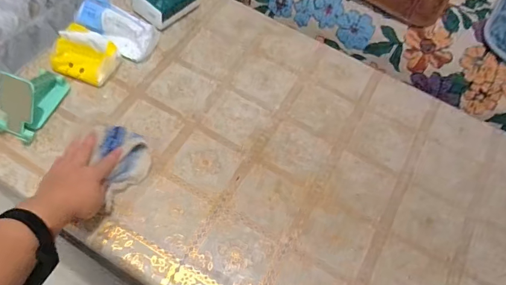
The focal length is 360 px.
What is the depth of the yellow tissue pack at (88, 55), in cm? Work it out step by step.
Endpoints: (56, 39), (118, 65)
Real size: about 12.2 cm
Apparent size = sqrt((118 - 56)^2 + (65 - 39)^2) = 67 px
Depth = focal length * real size / apparent size = 360 * 12.2 / 67 = 65.6 cm
